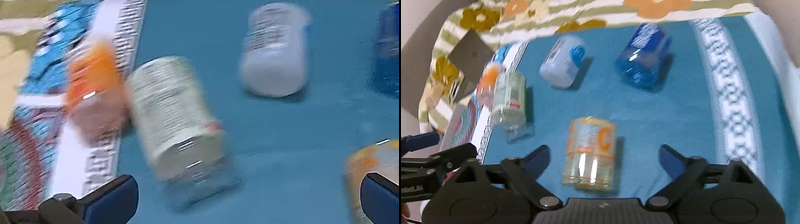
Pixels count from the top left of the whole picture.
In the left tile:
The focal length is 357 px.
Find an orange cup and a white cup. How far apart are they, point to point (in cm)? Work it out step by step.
Orange cup: pixel (95, 88), depth ≈ 27.4 cm
White cup: pixel (276, 52), depth ≈ 29.8 cm
Offset across the image ≈ 15.3 cm
Depth offset = 29.8 - 27.4 = 2.4 cm
Straight-line distance = √(offset across the image² + depth offset²) = √(15.3² + 2.4²) = 15.5 cm
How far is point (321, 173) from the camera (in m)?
0.296
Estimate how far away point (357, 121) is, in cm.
32.6
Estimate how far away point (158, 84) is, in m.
0.271
